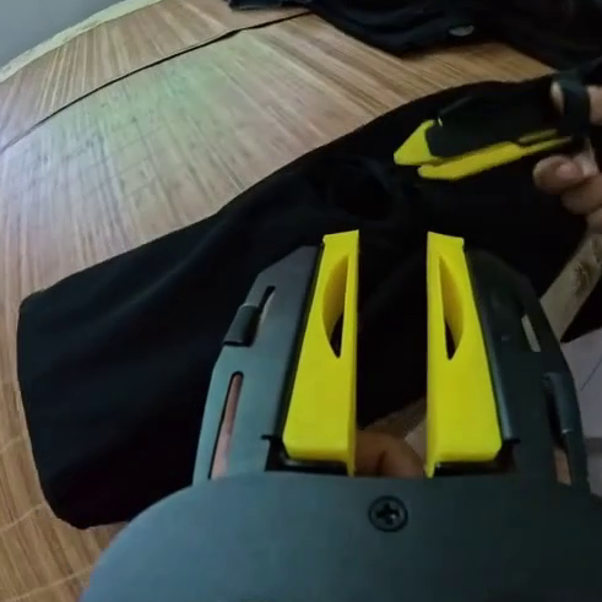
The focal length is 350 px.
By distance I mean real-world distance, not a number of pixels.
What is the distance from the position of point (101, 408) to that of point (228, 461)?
21.4 centimetres

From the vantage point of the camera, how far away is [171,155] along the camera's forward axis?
41.1 cm

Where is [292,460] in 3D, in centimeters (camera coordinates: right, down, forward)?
(-0.3, 3.3, 7.0)

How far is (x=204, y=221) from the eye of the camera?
0.307 m

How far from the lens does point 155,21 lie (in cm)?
72.2

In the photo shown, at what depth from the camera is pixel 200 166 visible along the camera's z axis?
392 millimetres

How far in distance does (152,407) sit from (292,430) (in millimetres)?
193

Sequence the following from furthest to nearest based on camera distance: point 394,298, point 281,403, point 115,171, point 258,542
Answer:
point 115,171 > point 394,298 > point 281,403 > point 258,542

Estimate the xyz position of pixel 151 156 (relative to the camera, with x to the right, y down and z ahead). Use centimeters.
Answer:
(-20.5, -17.7, 41.7)

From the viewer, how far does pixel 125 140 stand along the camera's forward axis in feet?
1.470

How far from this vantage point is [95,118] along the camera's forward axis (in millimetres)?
498

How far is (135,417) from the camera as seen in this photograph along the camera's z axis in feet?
0.745

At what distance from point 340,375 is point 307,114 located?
0.424m

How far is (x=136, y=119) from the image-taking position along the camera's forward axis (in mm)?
470

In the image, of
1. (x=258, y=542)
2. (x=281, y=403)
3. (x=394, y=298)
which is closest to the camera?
(x=258, y=542)

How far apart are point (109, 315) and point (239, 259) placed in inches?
4.63

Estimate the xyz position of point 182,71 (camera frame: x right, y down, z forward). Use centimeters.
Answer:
(-23.6, -38.8, 52.5)

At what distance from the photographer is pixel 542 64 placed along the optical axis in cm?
43.0

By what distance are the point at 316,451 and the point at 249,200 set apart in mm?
257

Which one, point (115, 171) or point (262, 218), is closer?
point (262, 218)

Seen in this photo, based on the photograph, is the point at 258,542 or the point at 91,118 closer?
the point at 258,542

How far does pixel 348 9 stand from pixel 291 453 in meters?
0.792

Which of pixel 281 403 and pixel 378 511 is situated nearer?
pixel 378 511
